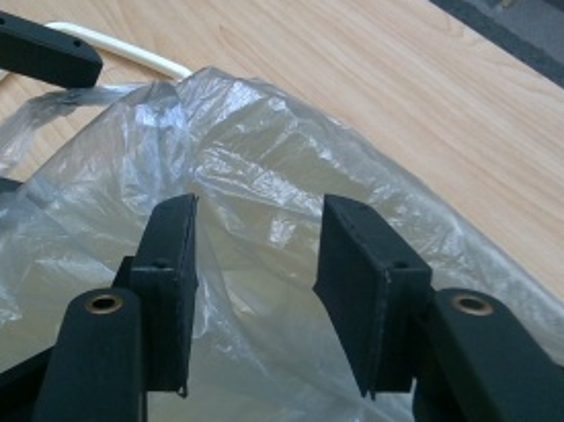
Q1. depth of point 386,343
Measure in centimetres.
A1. 7.7 centimetres.

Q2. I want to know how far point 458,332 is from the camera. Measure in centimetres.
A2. Somewhere near 6.5 centimetres.

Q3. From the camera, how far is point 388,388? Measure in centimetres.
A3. 7.9 centimetres or so.

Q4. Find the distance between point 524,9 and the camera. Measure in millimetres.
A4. I'd say 1418 millimetres.

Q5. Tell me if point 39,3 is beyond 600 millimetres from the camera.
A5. no

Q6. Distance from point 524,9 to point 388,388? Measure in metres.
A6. Around 1.636 metres, point to point.

